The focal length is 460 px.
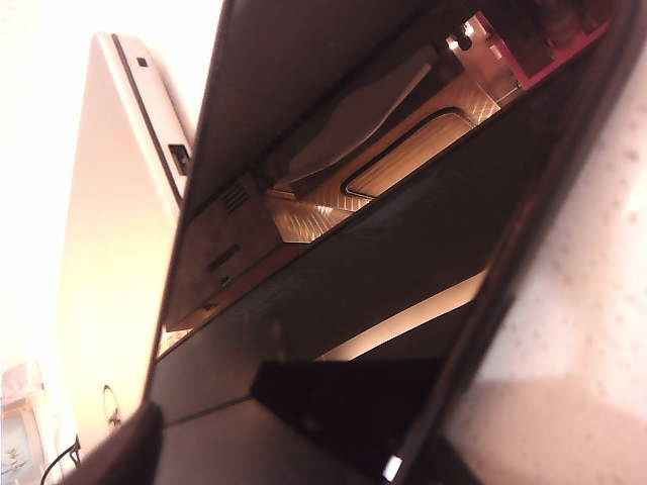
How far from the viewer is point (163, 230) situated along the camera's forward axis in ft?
0.473

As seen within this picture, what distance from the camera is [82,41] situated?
232 millimetres

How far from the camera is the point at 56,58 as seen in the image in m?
0.273

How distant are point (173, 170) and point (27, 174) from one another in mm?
332

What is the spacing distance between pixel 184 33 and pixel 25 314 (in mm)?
556

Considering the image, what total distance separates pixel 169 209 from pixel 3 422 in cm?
71.4

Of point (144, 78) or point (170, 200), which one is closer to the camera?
point (170, 200)

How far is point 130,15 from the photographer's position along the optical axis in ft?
0.591

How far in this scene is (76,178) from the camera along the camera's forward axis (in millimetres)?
202

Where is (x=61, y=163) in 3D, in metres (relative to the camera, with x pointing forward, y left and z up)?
(0.305, 0.177, 0.051)

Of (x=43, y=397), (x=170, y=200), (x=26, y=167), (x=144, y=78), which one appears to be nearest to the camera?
(x=170, y=200)

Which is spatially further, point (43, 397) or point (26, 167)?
point (43, 397)

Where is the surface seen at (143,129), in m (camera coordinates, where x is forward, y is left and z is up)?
(0.155, 0.063, 0.037)

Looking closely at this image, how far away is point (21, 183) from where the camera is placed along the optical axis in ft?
1.426

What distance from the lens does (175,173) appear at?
0.152 meters

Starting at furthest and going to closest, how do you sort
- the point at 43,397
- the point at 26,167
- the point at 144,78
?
1. the point at 43,397
2. the point at 26,167
3. the point at 144,78

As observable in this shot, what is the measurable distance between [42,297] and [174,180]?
38.6 centimetres

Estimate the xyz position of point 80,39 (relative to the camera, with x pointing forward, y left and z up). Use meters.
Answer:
(0.232, 0.125, 0.101)

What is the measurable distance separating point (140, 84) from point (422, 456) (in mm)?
150

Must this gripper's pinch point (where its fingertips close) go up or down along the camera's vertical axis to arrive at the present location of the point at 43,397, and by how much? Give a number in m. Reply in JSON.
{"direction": "down", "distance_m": 0.156}

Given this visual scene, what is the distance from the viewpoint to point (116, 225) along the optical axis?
0.176 metres

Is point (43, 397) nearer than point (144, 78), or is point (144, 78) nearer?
point (144, 78)

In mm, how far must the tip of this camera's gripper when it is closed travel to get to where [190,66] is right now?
114

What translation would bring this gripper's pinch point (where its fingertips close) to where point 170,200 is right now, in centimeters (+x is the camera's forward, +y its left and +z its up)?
(5.0, 4.1, 5.0)

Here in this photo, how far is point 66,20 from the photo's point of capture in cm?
24.7

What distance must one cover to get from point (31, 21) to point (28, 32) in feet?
0.055
